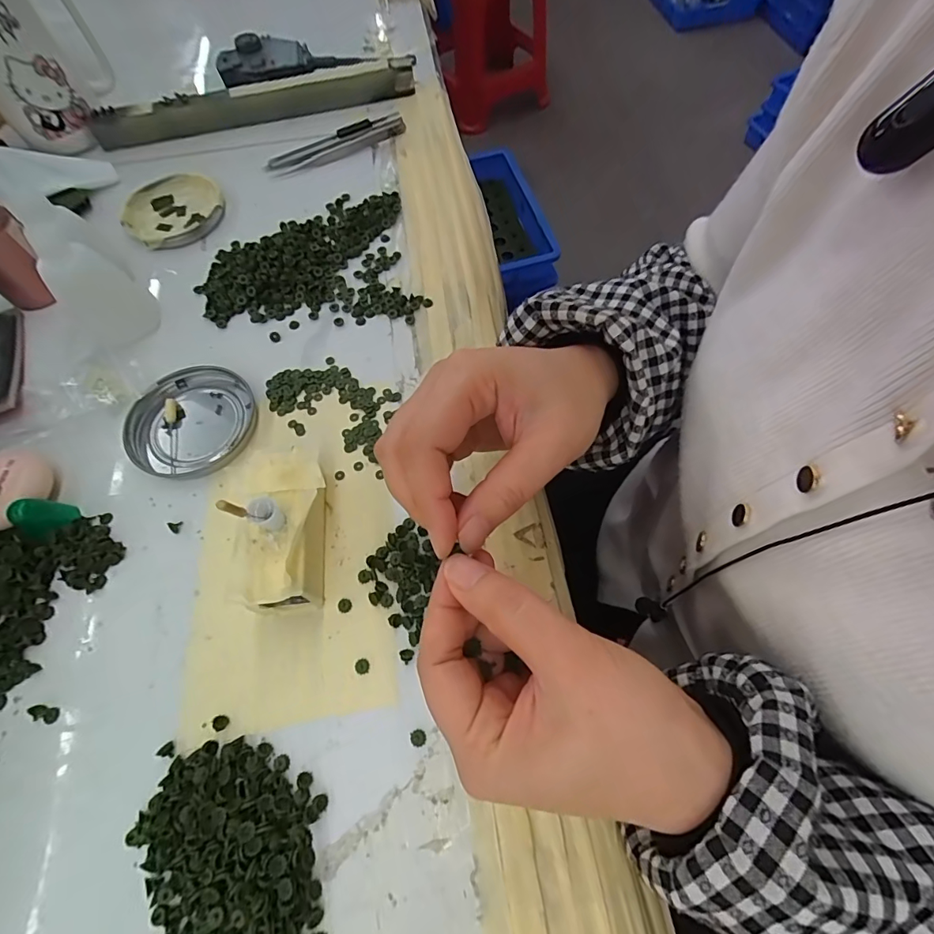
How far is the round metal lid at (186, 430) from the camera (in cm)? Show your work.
Edges: (123, 422), (256, 421)
Physical size ≈ 8.5 cm
Size in pixels = √((256 - 123)² + (422 - 421)²) = 133 px
Focal length ≈ 470 px
Depth = focal length × physical size / size in pixels = 470 × 8.5 / 133 = 30.0 cm
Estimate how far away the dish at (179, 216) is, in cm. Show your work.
Edges: (122, 211), (225, 211)
Physical size ≈ 8.5 cm
Size in pixels = 225 - 122 = 103 px
Depth = focal length × physical size / size in pixels = 470 × 8.5 / 103 = 38.8 cm
